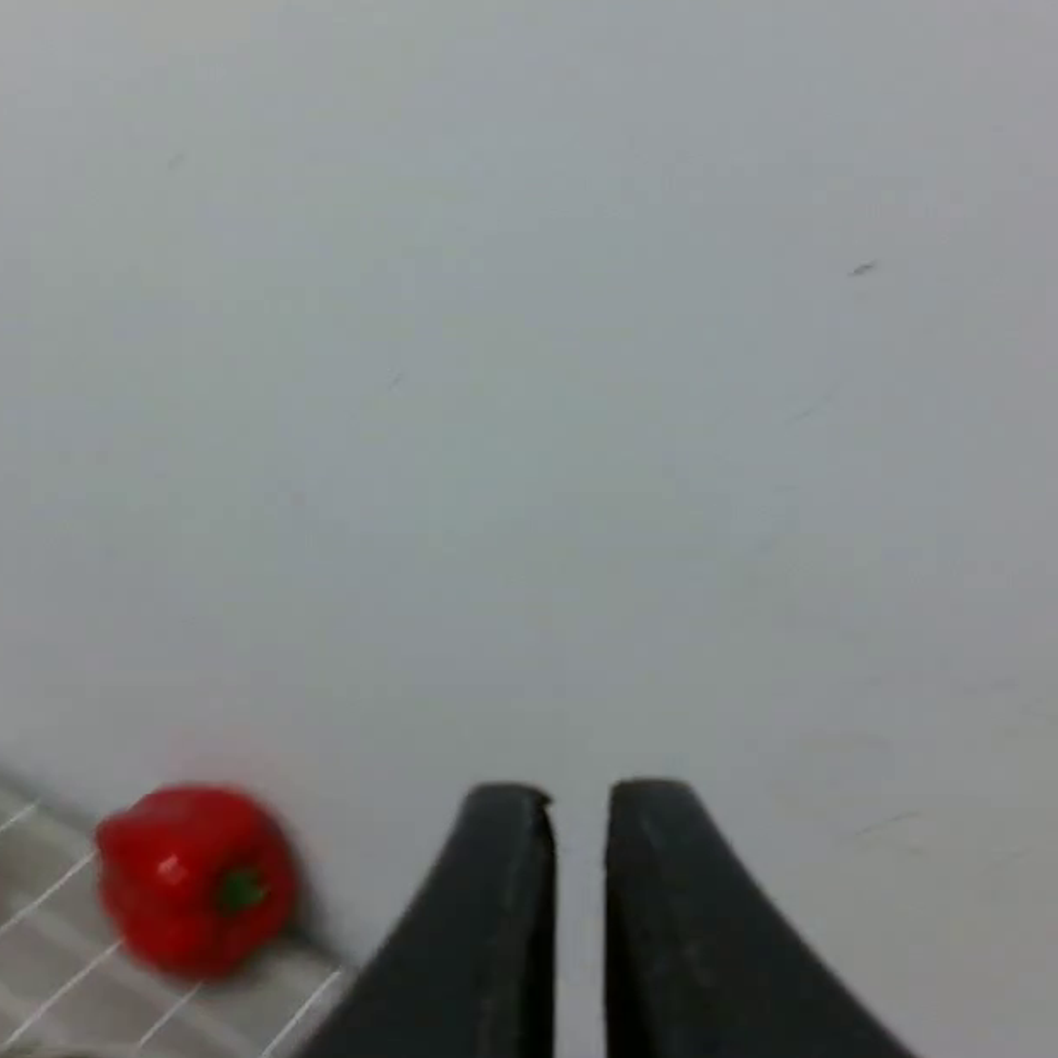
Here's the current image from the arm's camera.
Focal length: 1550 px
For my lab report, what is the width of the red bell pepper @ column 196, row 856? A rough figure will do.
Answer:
Around 85 millimetres
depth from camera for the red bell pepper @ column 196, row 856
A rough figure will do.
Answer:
Around 690 millimetres
